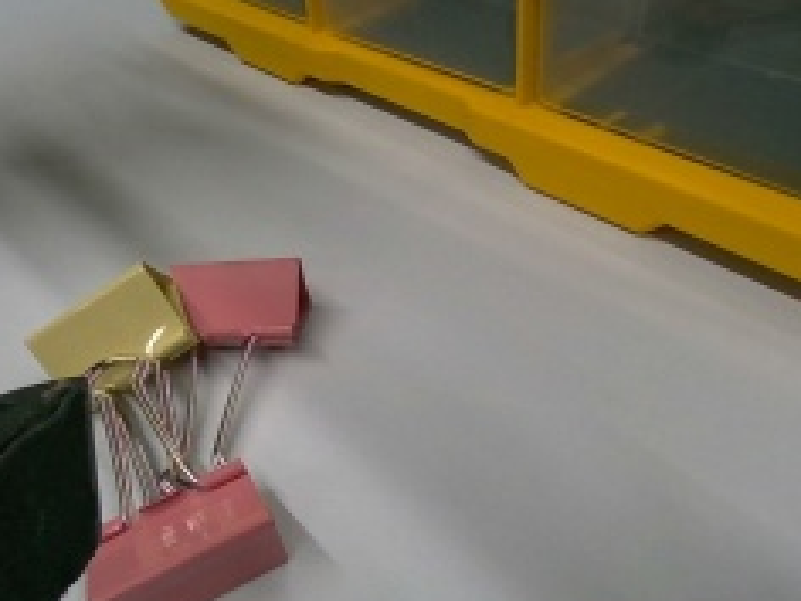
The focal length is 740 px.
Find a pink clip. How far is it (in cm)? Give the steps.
Location: (198, 541)
Endpoints: (89, 597), (265, 509)
Size in pixels = √((265 − 89)² + (597 − 509)²) = 197 px
True size ≈ 4.1 cm
Depth = focal length × true size ÷ size in pixels = 740 × 4.1 ÷ 197 = 15.4 cm
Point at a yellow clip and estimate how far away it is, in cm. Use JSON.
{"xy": [127, 320], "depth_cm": 20.9}
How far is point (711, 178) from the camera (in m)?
0.222
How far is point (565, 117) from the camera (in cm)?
25.5
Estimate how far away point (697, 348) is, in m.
0.206
